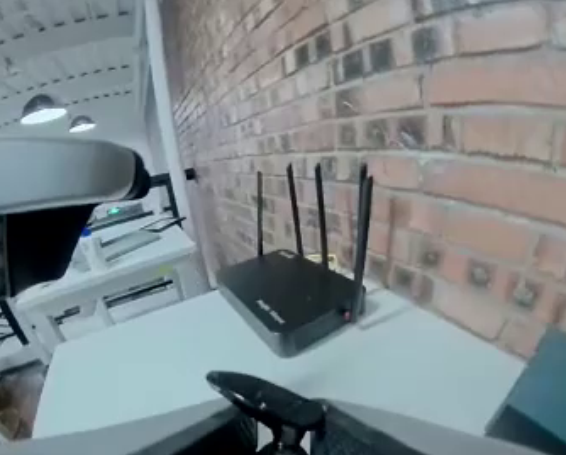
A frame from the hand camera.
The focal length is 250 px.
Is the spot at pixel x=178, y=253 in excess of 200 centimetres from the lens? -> no
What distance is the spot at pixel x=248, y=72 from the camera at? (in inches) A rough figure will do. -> 29
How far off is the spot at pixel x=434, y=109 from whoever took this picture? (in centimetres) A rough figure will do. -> 31
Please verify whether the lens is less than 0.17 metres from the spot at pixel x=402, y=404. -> no
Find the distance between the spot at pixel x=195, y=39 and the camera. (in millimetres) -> 1096
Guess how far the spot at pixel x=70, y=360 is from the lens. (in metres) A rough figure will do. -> 0.32
